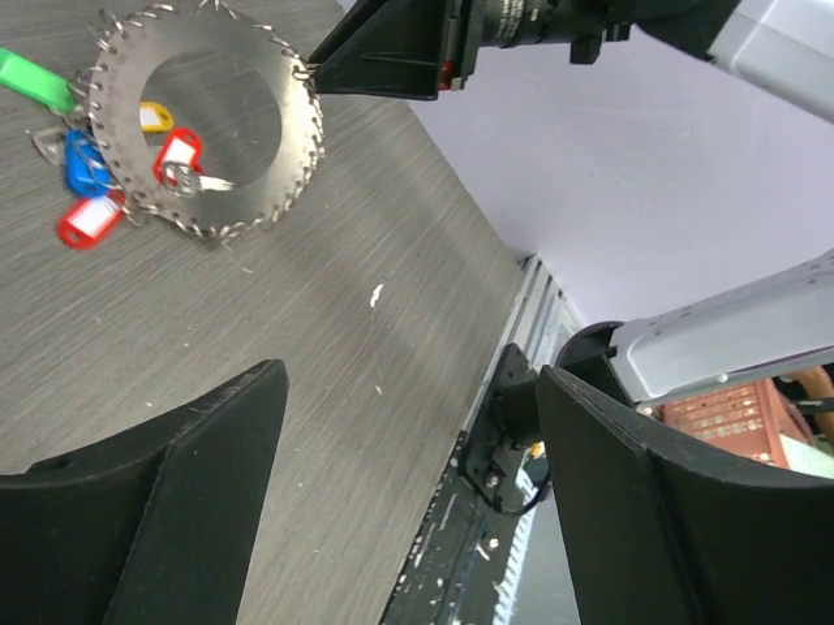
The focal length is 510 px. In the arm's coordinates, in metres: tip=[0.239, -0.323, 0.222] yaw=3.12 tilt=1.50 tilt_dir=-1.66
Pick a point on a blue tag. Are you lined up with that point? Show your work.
Blue tag: pixel (87, 175)
Spot straight below the gripper: (143, 498)
Error right in the picture ≈ -0.091 m
Error up in the picture ≈ 0.165 m
Picture right, in the arm's axes = (cos(yaw), sin(yaw)) = (cos(3.12), sin(3.12)) = (-1.000, 0.022)
Picture up, in the arm's axes = (-sin(yaw), cos(yaw)) = (-0.022, -1.000)
Move = error right × picture right + error up × picture up = -0.091 × (-1.000, 0.022) + 0.165 × (-0.022, -1.000) = (0.087, -0.167) m
New position = tip + move = (0.239, -0.323) + (0.087, -0.167) = (0.326, -0.490) m
Distance to move = √(0.087² + (-0.167)²) = 0.188 m
Lined up (within 0.02 m)? 0.188 ≥ 0.02, so no
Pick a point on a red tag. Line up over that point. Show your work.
Red tag: pixel (91, 220)
Spot straight below the gripper: (143, 498)
Error right in the picture ≈ -0.078 m
Error up in the picture ≈ 0.142 m
Picture right, in the arm's axes = (cos(yaw), sin(yaw)) = (cos(3.12), sin(3.12)) = (-1.000, 0.022)
Picture up, in the arm's axes = (-sin(yaw), cos(yaw)) = (-0.022, -1.000)
Move = error right × picture right + error up × picture up = -0.078 × (-1.000, 0.022) + 0.142 × (-0.022, -1.000) = (0.075, -0.144) m
New position = tip + move = (0.239, -0.323) + (0.075, -0.144) = (0.314, -0.467) m
Distance to move = √(0.075² + (-0.144)²) = 0.162 m
Lined up before the move (within 0.02 m)? 0.162 ≥ 0.02, so no
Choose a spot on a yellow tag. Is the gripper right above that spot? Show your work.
Yellow tag: pixel (154, 117)
Spot straight below the gripper: (143, 498)
Error right in the picture ≈ -0.073 m, ignoring height (the point only appears right of the landing spot because of the viewpoint)
Error up in the picture ≈ 0.230 m
Picture right, in the arm's axes = (cos(yaw), sin(yaw)) = (cos(3.12), sin(3.12)) = (-1.000, 0.022)
Picture up, in the arm's axes = (-sin(yaw), cos(yaw)) = (-0.022, -1.000)
Move = error right × picture right + error up × picture up = -0.073 × (-1.000, 0.022) + 0.230 × (-0.022, -1.000) = (0.068, -0.232) m
New position = tip + move = (0.239, -0.323) + (0.068, -0.232) = (0.307, -0.555) m
Distance to move = √(0.068² + (-0.232)²) = 0.242 m
Lined up (within 0.02 m)? 0.242 ≥ 0.02, so no
